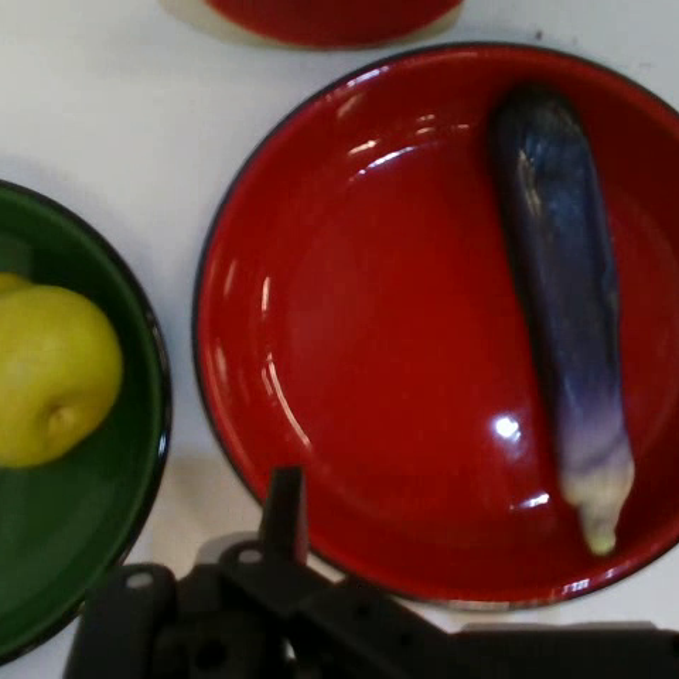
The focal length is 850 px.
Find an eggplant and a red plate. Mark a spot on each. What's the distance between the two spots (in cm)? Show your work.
Eggplant: pixel (566, 297), depth ≈ 36.6 cm
Red plate: pixel (364, 311), depth ≈ 39.6 cm
Gap in the image plane ≈ 8.5 cm
Depth gap = 39.6 - 36.6 = 3.0 cm
Distance = √(gap in the image plane² + depth gap²) = √(8.5² + 3.0²) = 9.0 cm
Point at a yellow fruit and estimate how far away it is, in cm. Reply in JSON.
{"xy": [20, 375], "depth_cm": 34.5}
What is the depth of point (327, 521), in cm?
36.0
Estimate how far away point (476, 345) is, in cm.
39.0
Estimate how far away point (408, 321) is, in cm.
39.4
